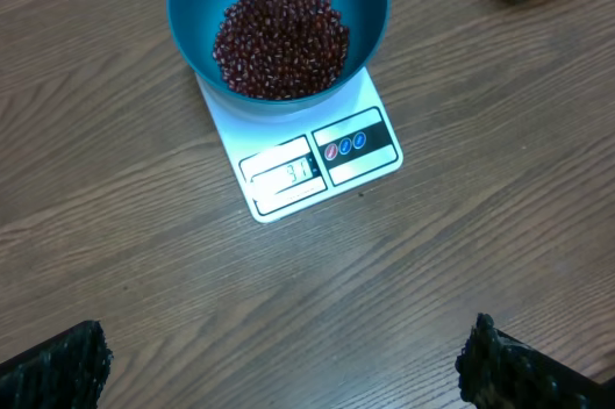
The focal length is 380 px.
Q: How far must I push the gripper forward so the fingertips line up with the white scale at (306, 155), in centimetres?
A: Roughly 26.6 cm ahead of the tips.
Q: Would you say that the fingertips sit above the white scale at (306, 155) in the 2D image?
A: No.
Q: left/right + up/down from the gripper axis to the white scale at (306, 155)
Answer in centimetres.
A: Go 1.2 cm to the right and 3.6 cm down.
